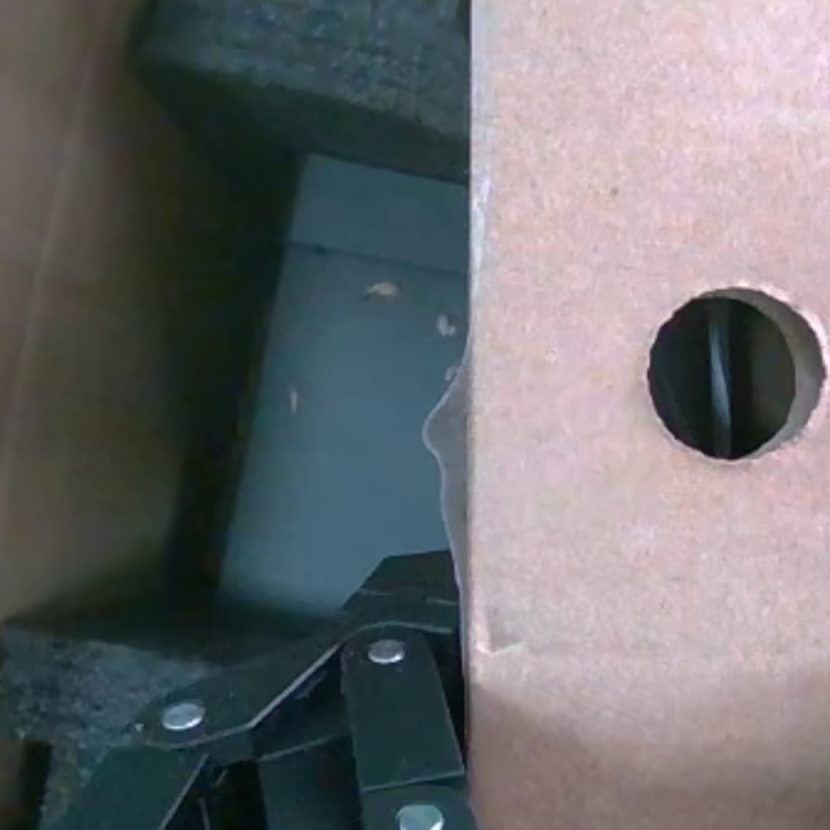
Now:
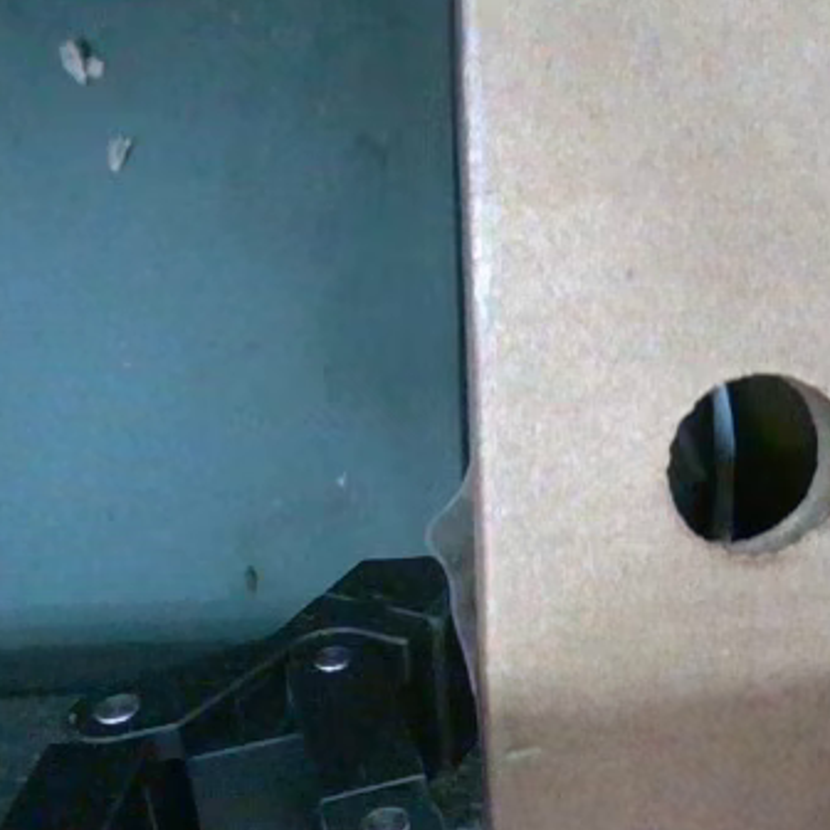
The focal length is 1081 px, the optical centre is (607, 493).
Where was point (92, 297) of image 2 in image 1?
[419, 440]
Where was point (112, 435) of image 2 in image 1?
[407, 513]
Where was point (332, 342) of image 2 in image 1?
hidden
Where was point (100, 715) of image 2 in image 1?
on the gripper
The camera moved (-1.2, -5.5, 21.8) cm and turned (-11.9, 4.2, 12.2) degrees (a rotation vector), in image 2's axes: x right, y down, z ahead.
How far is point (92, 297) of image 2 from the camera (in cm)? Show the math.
In image 1: (419, 440)
Lens distortion: small
With the camera's turn undone = (419, 440) rotated by (11.9, -4.2, -12.2) degrees = (298, 260)
Disparity in x = 298 − 92 = 206 px
Pixels from centre = 298 − 607 = -309 px
Depth = (focal length × move right − pixels from centre × move ahead) ÷ disparity = (1081 × (-1.2) − (-309) × 21.8) ÷ 206 = (-1297.2 − (-6736.2)) ÷ 206 = 5439 ÷ 206 = 26.4 cm
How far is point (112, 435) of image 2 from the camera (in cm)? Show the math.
In image 1: (407, 513)
Lens distortion: small
With the camera's turn undone = (407, 513) rotated by (11.9, -4.2, -12.2) degrees = (305, 338)
Disparity in x = 305 − 112 = 193 px
Pixels from centre = 305 − 607 = -302 px
Depth = (focal length × move right − pixels from centre × move ahead) ÷ disparity = (1081 × (-1.2) − (-302) × 21.8) ÷ 193 = (-1297.2 − (-6583.6)) ÷ 193 = 5286.4 ÷ 193 = 27.4 cm
